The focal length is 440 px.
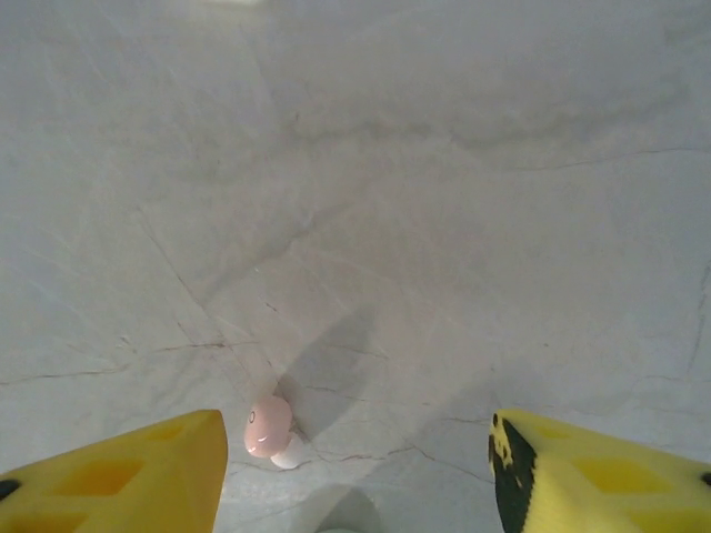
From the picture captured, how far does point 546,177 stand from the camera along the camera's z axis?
0.17m

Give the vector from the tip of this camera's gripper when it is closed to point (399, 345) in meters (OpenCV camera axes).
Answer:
(0.017, -0.006, 0.072)

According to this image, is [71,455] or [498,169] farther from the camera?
[498,169]

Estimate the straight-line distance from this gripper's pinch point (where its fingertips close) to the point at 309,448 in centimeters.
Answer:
8.0

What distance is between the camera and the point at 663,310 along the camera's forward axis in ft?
0.56

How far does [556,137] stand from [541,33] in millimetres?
39

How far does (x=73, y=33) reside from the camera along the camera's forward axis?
0.508ft

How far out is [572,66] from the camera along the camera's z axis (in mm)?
165

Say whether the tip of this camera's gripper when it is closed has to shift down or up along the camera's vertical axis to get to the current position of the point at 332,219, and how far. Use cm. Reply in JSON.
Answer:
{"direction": "up", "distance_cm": 5.3}

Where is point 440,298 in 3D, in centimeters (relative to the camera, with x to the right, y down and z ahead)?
(3.4, 1.1, 16.5)

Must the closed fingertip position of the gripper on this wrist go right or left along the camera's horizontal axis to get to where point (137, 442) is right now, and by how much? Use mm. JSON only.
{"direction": "left", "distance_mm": 38}

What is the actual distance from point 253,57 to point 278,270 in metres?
0.08

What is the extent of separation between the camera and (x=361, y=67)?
0.527 feet

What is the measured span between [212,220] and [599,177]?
14.7 centimetres

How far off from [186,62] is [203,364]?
110 millimetres

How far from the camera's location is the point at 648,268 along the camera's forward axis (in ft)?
0.55

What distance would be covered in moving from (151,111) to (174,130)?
11mm

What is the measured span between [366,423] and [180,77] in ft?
0.48

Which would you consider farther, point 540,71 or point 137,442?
point 540,71

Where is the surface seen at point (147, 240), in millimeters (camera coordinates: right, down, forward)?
(-74, -10, 158)

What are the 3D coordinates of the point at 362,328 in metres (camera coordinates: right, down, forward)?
(0.005, 0.022, 0.164)

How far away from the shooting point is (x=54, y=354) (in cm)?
15.8

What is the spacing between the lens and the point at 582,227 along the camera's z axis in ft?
0.55

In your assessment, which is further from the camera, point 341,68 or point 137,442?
point 341,68

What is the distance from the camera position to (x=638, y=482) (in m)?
0.07
